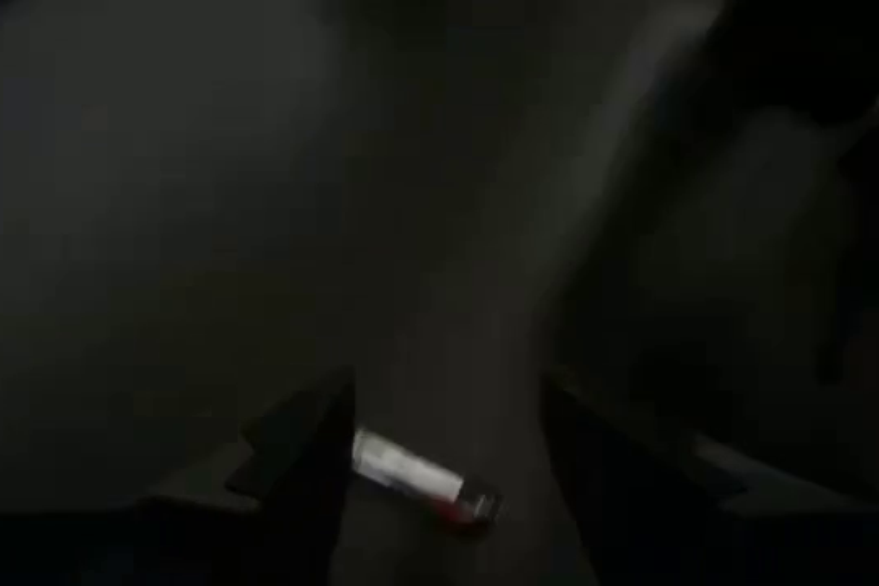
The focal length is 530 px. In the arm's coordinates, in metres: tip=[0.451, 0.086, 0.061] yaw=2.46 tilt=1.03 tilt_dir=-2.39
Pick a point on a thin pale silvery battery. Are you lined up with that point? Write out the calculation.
Thin pale silvery battery: at (461, 497)
Spot straight below the gripper: (392, 480)
Gap right in the image ≈ 0.020 m
Gap up in the image ≈ -0.003 m
Image right, in the arm's axes = (cos(yaw), sin(yaw)) = (cos(2.46), sin(2.46)) = (-0.777, 0.630)
Image up, in the arm's axes = (-sin(yaw), cos(yaw)) = (-0.630, -0.777)
Move = gap right × image right + gap up × image up = 0.020 × (-0.777, 0.630) + (-0.003) × (-0.630, -0.777) = (-0.014, 0.015) m
Target = tip + move = (0.451, 0.086) + (-0.014, 0.015) = (0.437, 0.101) m
Length of the move = √((-0.014)² + 0.015²) = 0.021 m
Lined up (within 0.02 m)? 0.021 ≥ 0.02, so no
